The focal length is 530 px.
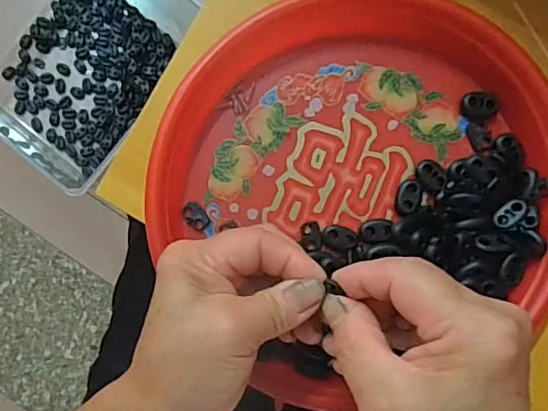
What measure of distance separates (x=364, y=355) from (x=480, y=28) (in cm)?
20.7

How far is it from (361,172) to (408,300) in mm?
137

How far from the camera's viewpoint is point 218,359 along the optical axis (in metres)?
0.222

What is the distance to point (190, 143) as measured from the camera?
330 mm

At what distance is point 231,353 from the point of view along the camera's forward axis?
0.732ft

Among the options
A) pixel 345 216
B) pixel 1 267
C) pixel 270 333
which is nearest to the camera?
pixel 270 333

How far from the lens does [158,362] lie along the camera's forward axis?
0.730ft

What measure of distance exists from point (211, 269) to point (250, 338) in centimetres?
3.7

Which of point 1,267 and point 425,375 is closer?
point 425,375

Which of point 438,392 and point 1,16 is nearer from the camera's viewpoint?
point 438,392

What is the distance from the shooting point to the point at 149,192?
30.8cm

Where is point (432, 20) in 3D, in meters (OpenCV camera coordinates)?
(0.087, -0.103, 0.334)

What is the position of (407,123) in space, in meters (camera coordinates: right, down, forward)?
(0.078, -0.047, 0.344)

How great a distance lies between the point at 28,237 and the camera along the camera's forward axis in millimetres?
816

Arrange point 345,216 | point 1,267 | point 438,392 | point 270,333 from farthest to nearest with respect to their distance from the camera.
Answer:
1. point 1,267
2. point 345,216
3. point 270,333
4. point 438,392

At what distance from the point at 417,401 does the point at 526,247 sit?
15.8cm

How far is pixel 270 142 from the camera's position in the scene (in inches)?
13.29

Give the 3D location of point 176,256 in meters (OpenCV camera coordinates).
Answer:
(-0.046, 0.024, 0.242)

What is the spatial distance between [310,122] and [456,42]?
3.62 inches

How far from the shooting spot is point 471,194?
33.0 centimetres

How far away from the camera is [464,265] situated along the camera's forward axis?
0.320 m

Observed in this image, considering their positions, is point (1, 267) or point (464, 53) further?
point (1, 267)

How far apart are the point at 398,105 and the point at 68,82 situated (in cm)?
66.1
